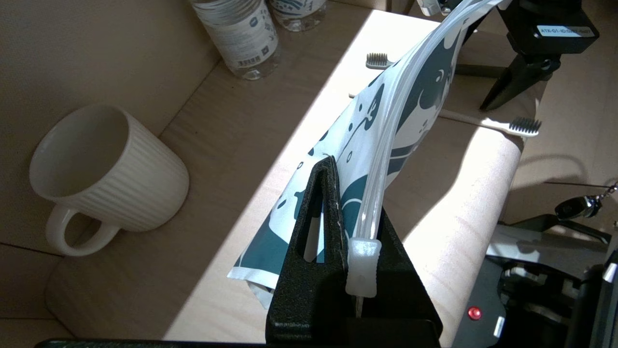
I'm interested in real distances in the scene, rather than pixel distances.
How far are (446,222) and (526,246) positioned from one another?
0.58m

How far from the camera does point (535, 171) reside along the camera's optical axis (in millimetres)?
1004

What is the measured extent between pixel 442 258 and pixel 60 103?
35.2 centimetres

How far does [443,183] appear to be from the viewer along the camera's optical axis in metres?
0.28

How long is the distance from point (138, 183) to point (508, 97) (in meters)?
0.33

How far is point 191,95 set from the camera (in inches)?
15.40

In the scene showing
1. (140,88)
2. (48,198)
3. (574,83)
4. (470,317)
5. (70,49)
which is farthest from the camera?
(574,83)

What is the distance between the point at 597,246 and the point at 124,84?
3.048ft

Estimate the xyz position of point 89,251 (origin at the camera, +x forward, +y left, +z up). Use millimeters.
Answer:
(276, 194, -65)

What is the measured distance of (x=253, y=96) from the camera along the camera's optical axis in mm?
370

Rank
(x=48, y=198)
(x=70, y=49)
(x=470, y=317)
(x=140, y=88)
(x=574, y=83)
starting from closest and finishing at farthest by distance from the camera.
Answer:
(x=48, y=198), (x=70, y=49), (x=140, y=88), (x=470, y=317), (x=574, y=83)

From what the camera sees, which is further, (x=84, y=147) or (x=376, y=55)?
(x=376, y=55)

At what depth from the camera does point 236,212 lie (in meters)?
0.31

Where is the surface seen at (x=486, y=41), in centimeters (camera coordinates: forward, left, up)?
(33.9, -19.3, 14.8)

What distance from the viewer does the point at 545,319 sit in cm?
67.1

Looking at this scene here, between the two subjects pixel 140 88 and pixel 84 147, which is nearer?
pixel 84 147

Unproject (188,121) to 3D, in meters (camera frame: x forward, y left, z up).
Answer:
(0.375, 0.144, 0.068)

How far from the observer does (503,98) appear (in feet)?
0.91

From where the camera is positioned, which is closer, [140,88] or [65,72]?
[65,72]

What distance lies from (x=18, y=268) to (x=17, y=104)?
15.3cm

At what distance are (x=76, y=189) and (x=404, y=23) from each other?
38.4 centimetres

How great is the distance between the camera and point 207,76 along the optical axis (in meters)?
0.40

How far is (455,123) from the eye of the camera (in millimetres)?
304
